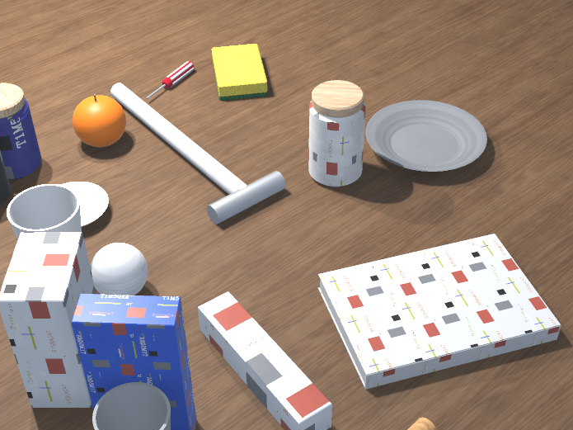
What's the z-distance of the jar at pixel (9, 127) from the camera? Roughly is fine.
115 cm, roughly.

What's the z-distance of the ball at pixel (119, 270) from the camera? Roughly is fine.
100 cm, roughly.

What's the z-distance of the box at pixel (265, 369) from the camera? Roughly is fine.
91 cm, roughly.

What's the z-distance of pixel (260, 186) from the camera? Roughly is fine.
116 cm, roughly.

